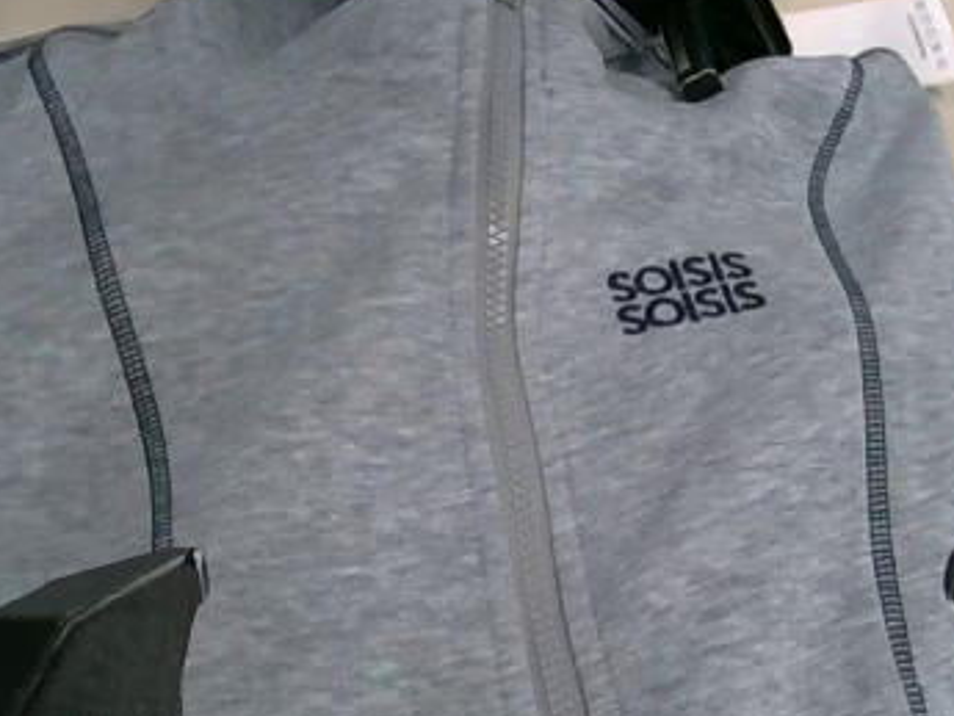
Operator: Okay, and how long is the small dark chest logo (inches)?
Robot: 1.5
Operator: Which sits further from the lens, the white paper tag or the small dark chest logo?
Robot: white paper tag
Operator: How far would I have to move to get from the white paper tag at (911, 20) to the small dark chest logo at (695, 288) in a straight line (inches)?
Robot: 10.4
